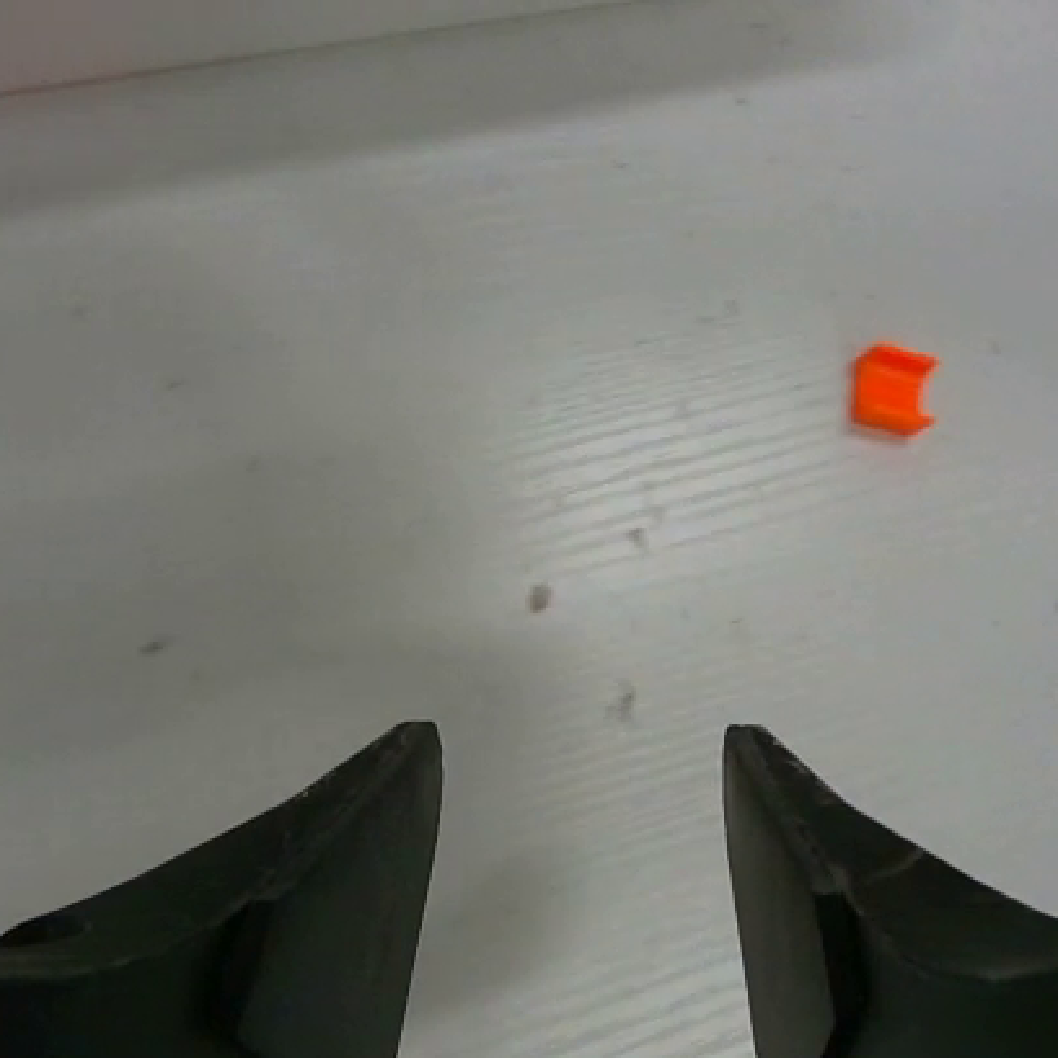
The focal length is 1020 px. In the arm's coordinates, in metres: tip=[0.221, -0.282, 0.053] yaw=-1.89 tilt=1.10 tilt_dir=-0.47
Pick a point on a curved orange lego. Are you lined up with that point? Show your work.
Curved orange lego: pixel (891, 376)
Spot straight below the gripper: (533, 765)
Offset right in the image: about 0.078 m
Offset up in the image: about 0.088 m
Image right, in the arm's axes = (cos(yaw), sin(yaw)) = (cos(-1.89), sin(-1.89)) = (-0.314, -0.949)
Image up, in the arm's axes = (-sin(yaw), cos(yaw)) = (0.949, -0.314)
Move = offset right * image right + offset up * image up = 0.078 * (-0.314, -0.949) + 0.088 * (0.949, -0.314) = (0.059, -0.102) m
Target = tip + move = (0.221, -0.282) + (0.059, -0.102) = (0.280, -0.384) m
Distance to move = sqrt(0.059^2 + (-0.102)^2) = 0.118 m
Lined up (within 0.02 m)? 0.118 >= 0.02, so no
